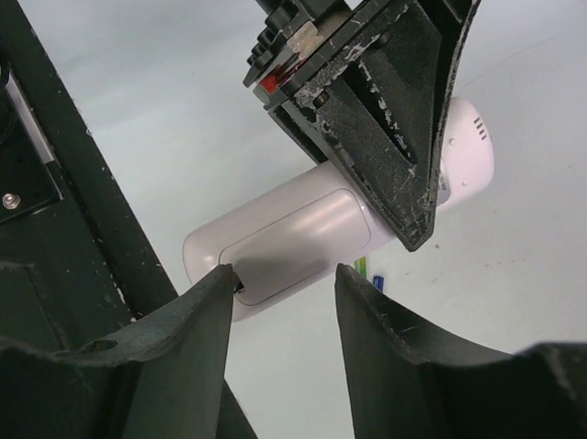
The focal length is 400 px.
**How far from the surface at (x=269, y=438) is the surface at (x=484, y=58), in inches? Roughly is fine.**
Roughly 20in.

**I need to know if the surface at (x=384, y=299) is closer than 5in to the camera.**
Yes.

**depth check: the surface at (x=150, y=324) vs the surface at (x=484, y=58), which is farther**
The surface at (x=484, y=58), I'd say.

